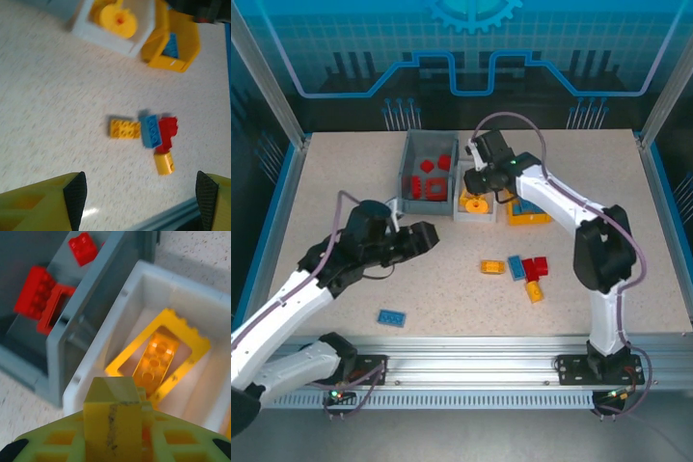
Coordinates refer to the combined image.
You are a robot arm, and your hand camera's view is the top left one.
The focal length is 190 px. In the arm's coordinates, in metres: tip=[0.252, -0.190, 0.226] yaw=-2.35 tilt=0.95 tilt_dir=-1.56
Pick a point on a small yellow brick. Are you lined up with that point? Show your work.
Small yellow brick: at (164, 162)
Going straight down, the gripper lands at: (26, 155)
Offset right in the image ≈ 0.247 m
Offset up in the image ≈ -0.026 m
Image right, in the arm's axes = (cos(yaw), sin(yaw)) = (cos(-2.35), sin(-2.35)) = (-0.703, -0.711)
Image up, in the arm's axes = (-sin(yaw), cos(yaw)) = (0.711, -0.703)
Move = offset right × image right + offset up × image up = 0.247 × (-0.703, -0.711) + (-0.026) × (0.711, -0.703) = (-0.192, -0.157) m
New position = tip + move = (0.252, -0.190) + (-0.192, -0.157) = (0.060, -0.347) m
Distance to move = √((-0.192)² + (-0.157)²) = 0.248 m
Lined up (within 0.02 m)? 0.248 ≥ 0.02, so no
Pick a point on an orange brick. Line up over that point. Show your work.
Orange brick: at (125, 128)
Going straight down, the gripper lands at: (26, 155)
Offset right in the image ≈ 0.147 m
Offset up in the image ≈ 0.042 m
Image right, in the arm's axes = (cos(yaw), sin(yaw)) = (cos(-2.35), sin(-2.35)) = (-0.703, -0.711)
Image up, in the arm's axes = (-sin(yaw), cos(yaw)) = (0.711, -0.703)
Move = offset right × image right + offset up × image up = 0.147 × (-0.703, -0.711) + 0.042 × (0.711, -0.703) = (-0.073, -0.134) m
New position = tip + move = (0.252, -0.190) + (-0.073, -0.134) = (0.179, -0.324) m
Distance to move = √((-0.073)² + (-0.134)²) = 0.153 m
Lined up before moving (within 0.02 m)? 0.153 ≥ 0.02, so no
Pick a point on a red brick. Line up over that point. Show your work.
Red brick: at (168, 133)
Going straight down, the gripper lands at: (26, 155)
Offset right in the image ≈ 0.260 m
Offset up in the image ≈ 0.035 m
Image right, in the arm's axes = (cos(yaw), sin(yaw)) = (cos(-2.35), sin(-2.35)) = (-0.703, -0.711)
Image up, in the arm's axes = (-sin(yaw), cos(yaw)) = (0.711, -0.703)
Move = offset right × image right + offset up × image up = 0.260 × (-0.703, -0.711) + 0.035 × (0.711, -0.703) = (-0.158, -0.209) m
New position = tip + move = (0.252, -0.190) + (-0.158, -0.209) = (0.094, -0.399) m
Distance to move = √((-0.158)² + (-0.209)²) = 0.262 m
Lined up before moving (within 0.02 m)? 0.262 ≥ 0.02, so no
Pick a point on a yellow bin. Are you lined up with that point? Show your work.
Yellow bin: at (185, 54)
Going straight down, the gripper lands at: (26, 155)
Offset right in the image ≈ 0.298 m
Offset up in the image ≈ 0.218 m
Image right, in the arm's axes = (cos(yaw), sin(yaw)) = (cos(-2.35), sin(-2.35)) = (-0.703, -0.711)
Image up, in the arm's axes = (-sin(yaw), cos(yaw)) = (0.711, -0.703)
Move = offset right × image right + offset up × image up = 0.298 × (-0.703, -0.711) + 0.218 × (0.711, -0.703) = (-0.054, -0.365) m
New position = tip + move = (0.252, -0.190) + (-0.054, -0.365) = (0.198, -0.555) m
Distance to move = √((-0.054)² + (-0.365)²) = 0.369 m
Lined up (within 0.02 m)? 0.369 ≥ 0.02, so no
